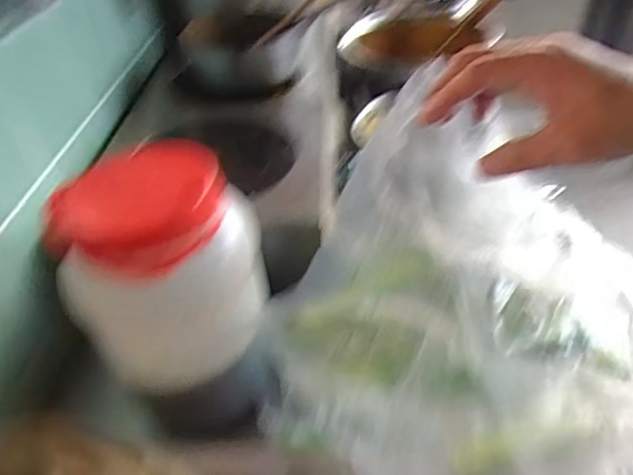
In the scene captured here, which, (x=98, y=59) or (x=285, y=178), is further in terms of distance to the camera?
(x=98, y=59)

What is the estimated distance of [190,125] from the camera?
80.8 centimetres

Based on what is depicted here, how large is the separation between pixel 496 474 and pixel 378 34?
0.911 meters

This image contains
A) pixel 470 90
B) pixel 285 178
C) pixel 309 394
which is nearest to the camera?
pixel 470 90

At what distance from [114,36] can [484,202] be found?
62.8 cm

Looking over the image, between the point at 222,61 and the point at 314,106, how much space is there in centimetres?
16.3

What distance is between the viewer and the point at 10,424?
0.428 metres

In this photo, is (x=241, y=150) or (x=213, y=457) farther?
(x=241, y=150)

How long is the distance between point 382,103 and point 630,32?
1.103 meters

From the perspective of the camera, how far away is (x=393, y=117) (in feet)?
1.262

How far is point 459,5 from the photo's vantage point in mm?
1068

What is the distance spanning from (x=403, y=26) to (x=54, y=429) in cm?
97.8

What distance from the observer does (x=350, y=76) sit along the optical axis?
0.984 metres

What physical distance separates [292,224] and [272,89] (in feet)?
1.153

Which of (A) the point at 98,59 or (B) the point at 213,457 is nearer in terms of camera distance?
(B) the point at 213,457

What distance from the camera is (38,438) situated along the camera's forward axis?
41.8 cm

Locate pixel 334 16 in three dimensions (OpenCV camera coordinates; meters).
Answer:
(0.036, -0.442, 1.003)

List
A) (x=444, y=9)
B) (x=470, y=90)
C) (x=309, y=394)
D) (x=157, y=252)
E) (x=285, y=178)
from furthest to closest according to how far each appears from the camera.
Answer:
(x=444, y=9), (x=285, y=178), (x=309, y=394), (x=157, y=252), (x=470, y=90)

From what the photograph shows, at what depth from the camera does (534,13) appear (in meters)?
1.373

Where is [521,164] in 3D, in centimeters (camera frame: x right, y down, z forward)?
(13.3, -4.7, 32.5)

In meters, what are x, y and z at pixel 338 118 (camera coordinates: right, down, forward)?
(0.039, -0.209, 0.881)

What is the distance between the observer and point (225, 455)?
441 millimetres

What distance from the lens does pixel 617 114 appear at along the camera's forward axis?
0.297m
